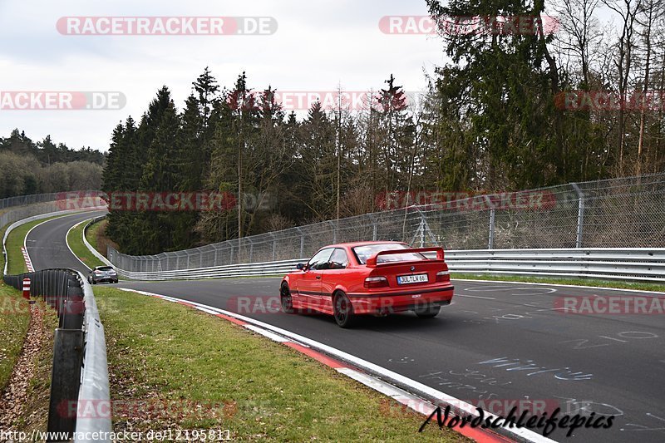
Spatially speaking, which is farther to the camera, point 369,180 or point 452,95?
point 369,180

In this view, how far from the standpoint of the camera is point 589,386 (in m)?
4.92

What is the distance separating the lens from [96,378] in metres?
3.34

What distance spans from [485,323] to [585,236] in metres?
7.01

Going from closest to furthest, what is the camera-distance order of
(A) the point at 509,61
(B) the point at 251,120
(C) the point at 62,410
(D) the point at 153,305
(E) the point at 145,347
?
(C) the point at 62,410 → (E) the point at 145,347 → (D) the point at 153,305 → (A) the point at 509,61 → (B) the point at 251,120

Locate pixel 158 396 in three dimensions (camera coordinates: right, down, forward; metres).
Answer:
(-1.63, 1.64, 5.05)

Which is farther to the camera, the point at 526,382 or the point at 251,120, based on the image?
the point at 251,120

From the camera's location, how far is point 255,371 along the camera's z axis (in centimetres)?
584

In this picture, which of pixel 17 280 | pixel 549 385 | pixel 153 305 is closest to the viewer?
pixel 549 385

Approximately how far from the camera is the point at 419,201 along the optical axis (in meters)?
33.9

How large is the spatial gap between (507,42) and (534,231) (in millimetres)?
10667

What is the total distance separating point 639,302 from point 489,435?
6896 mm

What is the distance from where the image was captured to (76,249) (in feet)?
237

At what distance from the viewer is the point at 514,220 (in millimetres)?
16172

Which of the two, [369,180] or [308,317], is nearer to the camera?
[308,317]

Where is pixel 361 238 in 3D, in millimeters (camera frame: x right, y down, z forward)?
(1175, 715, 22109)

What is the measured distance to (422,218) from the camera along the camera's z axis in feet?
63.6

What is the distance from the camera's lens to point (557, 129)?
69.3 feet

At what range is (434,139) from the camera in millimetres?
35938

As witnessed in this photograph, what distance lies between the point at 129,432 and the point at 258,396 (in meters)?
1.23

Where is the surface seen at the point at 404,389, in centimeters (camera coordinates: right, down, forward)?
(70, 163, 522)

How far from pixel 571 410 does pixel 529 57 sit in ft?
66.4

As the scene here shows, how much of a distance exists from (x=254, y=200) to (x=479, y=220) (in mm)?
31906
